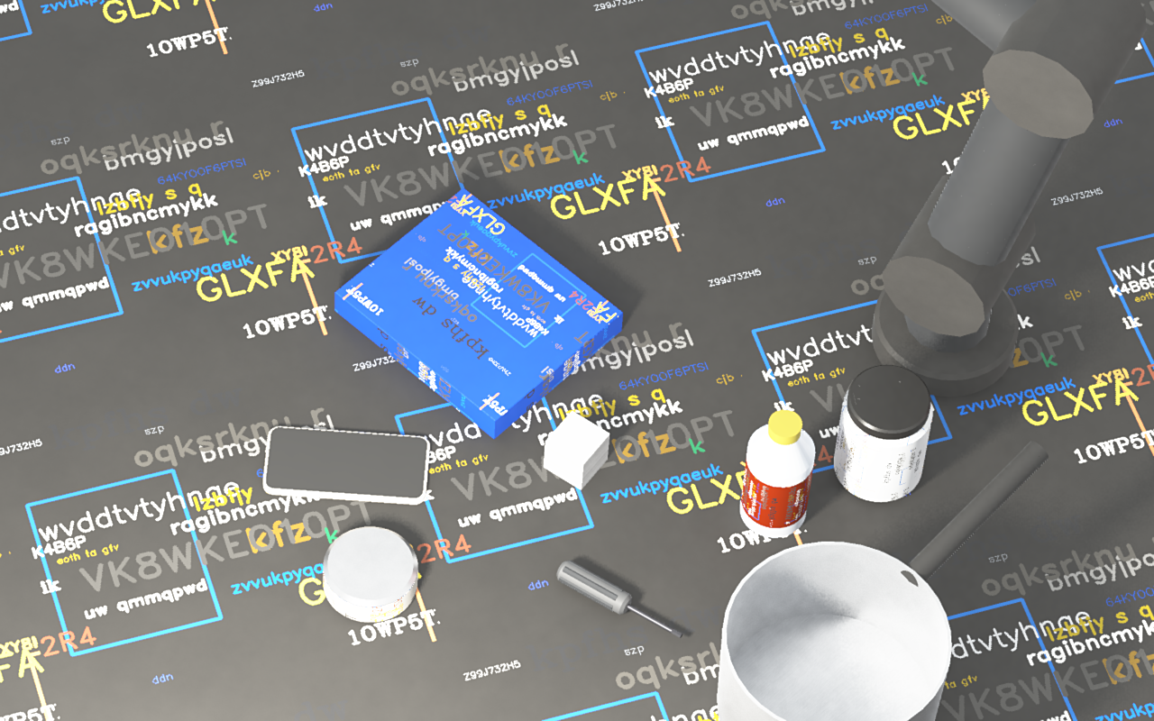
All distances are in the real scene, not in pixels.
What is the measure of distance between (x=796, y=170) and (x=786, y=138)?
4.0 cm

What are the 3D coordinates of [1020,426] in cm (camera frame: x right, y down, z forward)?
(41.2, 6.2, 430.4)

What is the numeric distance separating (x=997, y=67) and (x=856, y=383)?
38.6 cm

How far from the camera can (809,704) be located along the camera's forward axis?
4.12 m

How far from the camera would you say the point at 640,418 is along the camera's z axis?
168.90 inches

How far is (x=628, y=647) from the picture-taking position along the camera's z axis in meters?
4.15

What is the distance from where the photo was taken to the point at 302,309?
4.34m

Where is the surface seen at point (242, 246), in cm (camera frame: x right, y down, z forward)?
(-31.7, -10.8, 438.4)

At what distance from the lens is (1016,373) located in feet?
14.23

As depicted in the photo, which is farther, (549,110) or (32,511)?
(549,110)

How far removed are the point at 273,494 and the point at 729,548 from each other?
0.42m

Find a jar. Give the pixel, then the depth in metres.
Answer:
[883, 433], 4.158 metres

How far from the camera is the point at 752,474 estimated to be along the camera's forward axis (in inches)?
163.83

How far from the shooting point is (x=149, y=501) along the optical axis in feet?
13.82

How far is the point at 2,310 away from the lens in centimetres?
432.9

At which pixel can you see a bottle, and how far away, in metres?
(777, 476), 4.141 metres

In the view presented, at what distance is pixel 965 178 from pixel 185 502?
767 mm
